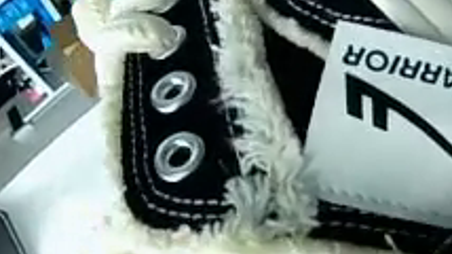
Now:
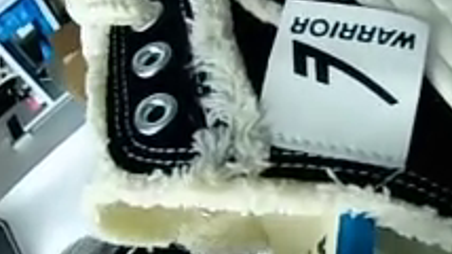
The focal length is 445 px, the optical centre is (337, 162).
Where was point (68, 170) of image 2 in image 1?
[71, 166]
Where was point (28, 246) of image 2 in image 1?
[29, 237]
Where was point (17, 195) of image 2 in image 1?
[18, 186]
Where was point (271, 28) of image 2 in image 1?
[313, 57]
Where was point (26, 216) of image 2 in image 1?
[26, 208]
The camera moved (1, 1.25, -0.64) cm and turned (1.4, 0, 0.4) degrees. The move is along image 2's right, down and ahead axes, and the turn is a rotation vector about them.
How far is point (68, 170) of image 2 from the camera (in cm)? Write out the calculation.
Same point in image 1: (71, 166)
Lens distortion: too large to triangulate
Depth: about 295.9 cm
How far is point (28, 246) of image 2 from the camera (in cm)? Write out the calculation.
Same point in image 1: (29, 237)
Lens distortion: too large to triangulate
Depth: about 272.1 cm
